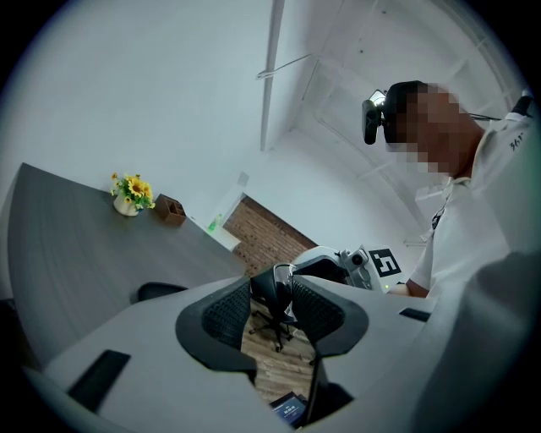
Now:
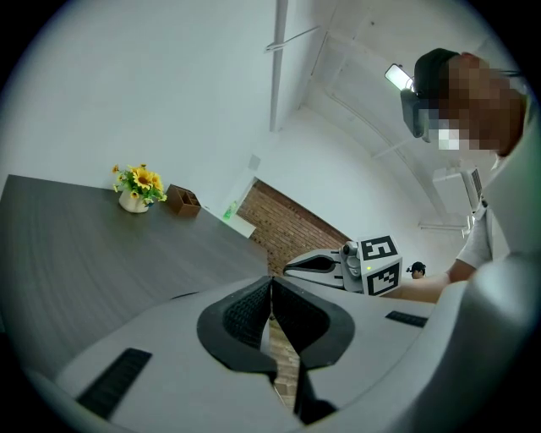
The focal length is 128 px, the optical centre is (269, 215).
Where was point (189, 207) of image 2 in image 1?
[175, 216]
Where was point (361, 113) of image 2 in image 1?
[347, 137]
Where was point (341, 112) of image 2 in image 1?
[328, 135]
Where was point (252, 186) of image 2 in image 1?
[240, 201]
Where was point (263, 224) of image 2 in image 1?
[248, 238]
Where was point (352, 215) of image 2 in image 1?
[335, 233]
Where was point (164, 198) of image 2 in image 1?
[152, 205]
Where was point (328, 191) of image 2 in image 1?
[313, 209]
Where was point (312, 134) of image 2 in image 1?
[300, 155]
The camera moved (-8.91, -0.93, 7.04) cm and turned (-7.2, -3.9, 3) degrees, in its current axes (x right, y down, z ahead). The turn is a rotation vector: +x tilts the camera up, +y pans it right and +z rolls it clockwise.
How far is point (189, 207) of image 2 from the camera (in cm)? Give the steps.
Same point in image 1: (175, 216)
Lens distortion: too large to triangulate
Depth ≈ 70.4 cm
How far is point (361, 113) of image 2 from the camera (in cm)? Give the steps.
Same point in image 1: (347, 137)
Lens distortion: too large to triangulate
Depth ≈ 145.2 cm
